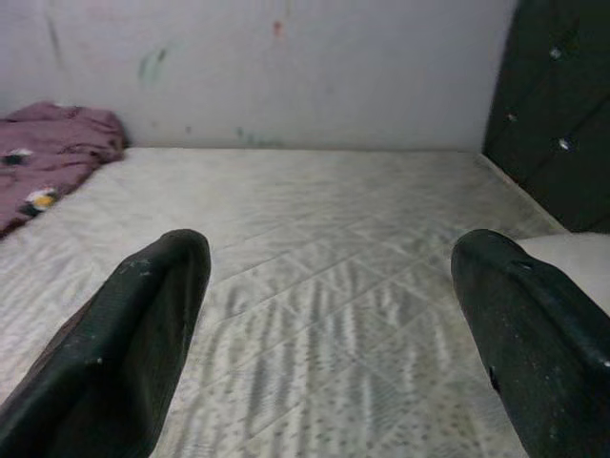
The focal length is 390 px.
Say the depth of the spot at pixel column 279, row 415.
47.7 centimeters.

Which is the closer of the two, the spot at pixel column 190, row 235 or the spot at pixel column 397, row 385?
The spot at pixel column 190, row 235.

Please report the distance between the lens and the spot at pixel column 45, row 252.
80.0 centimeters.

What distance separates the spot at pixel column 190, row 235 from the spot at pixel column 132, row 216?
92.4 centimeters.

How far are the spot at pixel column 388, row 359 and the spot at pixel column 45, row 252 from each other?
71.4 centimeters.

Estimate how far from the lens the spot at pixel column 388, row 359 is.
55.5 centimeters.

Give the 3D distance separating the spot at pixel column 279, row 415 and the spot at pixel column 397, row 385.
16.2 centimeters.

